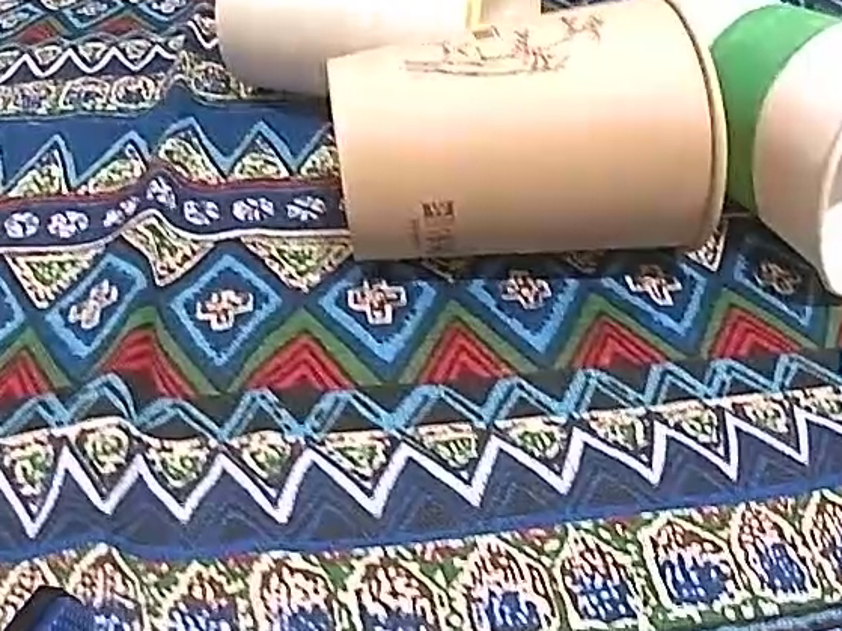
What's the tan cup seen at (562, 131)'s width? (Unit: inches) 2.1
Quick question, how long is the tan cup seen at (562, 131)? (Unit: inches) 3.4
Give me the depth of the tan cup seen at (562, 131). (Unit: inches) 7.9
